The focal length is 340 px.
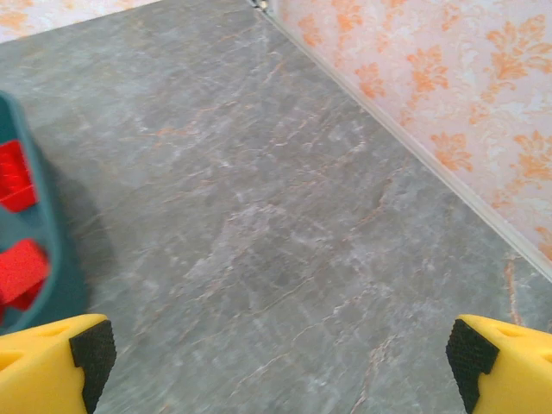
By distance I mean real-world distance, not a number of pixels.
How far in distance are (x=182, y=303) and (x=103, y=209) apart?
0.386ft

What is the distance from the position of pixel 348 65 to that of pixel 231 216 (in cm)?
29.9

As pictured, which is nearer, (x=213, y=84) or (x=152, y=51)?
(x=213, y=84)

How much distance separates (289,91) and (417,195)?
185mm

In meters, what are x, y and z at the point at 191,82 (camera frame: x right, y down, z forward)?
(-0.104, -0.143, 0.395)

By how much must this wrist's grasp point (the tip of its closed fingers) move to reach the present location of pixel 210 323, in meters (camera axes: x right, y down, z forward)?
(-0.051, 0.052, 0.153)

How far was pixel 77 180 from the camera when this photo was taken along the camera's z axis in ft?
1.03

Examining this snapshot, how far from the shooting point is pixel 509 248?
0.925 ft

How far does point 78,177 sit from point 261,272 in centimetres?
19.9

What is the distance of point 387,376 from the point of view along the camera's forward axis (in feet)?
0.75

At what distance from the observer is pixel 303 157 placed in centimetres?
33.4

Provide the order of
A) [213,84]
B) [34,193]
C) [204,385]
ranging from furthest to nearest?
1. [213,84]
2. [34,193]
3. [204,385]

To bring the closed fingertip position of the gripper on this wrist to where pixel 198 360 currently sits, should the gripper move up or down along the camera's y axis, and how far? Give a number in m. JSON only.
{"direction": "down", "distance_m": 0.073}

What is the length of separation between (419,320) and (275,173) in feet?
0.57

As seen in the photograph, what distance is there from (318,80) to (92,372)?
38.0 centimetres

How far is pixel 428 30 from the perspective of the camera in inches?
13.31

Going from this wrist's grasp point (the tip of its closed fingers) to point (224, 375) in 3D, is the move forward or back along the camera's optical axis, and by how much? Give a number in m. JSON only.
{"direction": "forward", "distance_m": 0.134}

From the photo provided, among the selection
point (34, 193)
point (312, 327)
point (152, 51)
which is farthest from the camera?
point (152, 51)

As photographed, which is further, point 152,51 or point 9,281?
point 152,51

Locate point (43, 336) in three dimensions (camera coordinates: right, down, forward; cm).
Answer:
(-5.4, 3.0, 7.6)

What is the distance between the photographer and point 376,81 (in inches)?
17.09

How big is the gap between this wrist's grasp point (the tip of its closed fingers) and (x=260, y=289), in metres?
0.17

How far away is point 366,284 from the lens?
0.26m

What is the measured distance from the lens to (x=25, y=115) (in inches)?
14.23

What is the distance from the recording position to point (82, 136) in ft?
1.13

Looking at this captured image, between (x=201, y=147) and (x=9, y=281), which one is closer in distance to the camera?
(x=9, y=281)

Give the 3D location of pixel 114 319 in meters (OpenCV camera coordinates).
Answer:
(-0.122, 0.085, 0.247)
